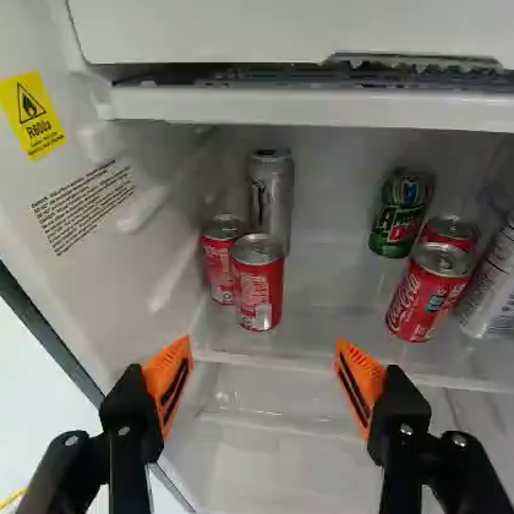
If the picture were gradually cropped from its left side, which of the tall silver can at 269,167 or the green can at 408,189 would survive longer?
the green can
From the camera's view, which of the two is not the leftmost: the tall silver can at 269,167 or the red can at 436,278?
the red can
